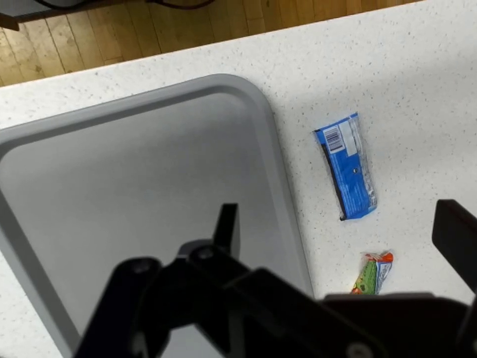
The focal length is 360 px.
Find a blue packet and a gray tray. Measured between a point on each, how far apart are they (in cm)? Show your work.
Blue packet: pixel (339, 135), depth ≈ 42.3 cm
Gray tray: pixel (103, 182), depth ≈ 38.5 cm
Offset across the image ≈ 26.3 cm
Depth offset = 42.3 - 38.5 = 3.8 cm
Distance = √(offset across the image² + depth offset²) = √(26.3² + 3.8²) = 26.6 cm
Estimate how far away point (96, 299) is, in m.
0.423
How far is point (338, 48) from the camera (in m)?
0.407
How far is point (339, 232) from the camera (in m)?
0.483
